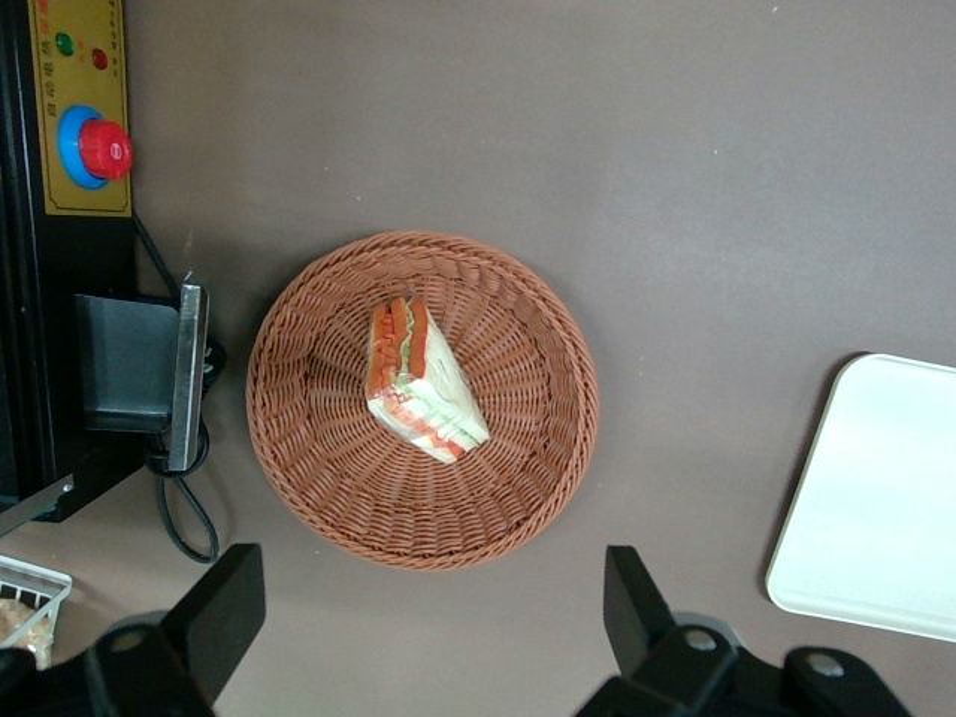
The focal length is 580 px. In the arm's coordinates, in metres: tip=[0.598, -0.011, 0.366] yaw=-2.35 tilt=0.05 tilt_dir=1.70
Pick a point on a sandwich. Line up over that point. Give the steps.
Sandwich: pixel (423, 386)
Spot straight below the gripper: (478, 343)
Error right in the image ≈ -0.033 m
Error up in the image ≈ -0.009 m
Image right, in the arm's axes = (cos(yaw), sin(yaw)) = (cos(-2.35), sin(-2.35)) = (-0.703, -0.711)
Image up, in the arm's axes = (-sin(yaw), cos(yaw)) = (0.711, -0.703)
Move = error right · image right + error up · image up = -0.033 · (-0.703, -0.711) + (-0.009) · (0.711, -0.703) = (0.017, 0.030) m
Goal = tip + move = (0.598, -0.011) + (0.017, 0.030) = (0.615, 0.019) m
Distance to move = √(0.017² + 0.030²) = 0.034 m
Lined up already (within 0.02 m)? 0.034 ≥ 0.02, so no
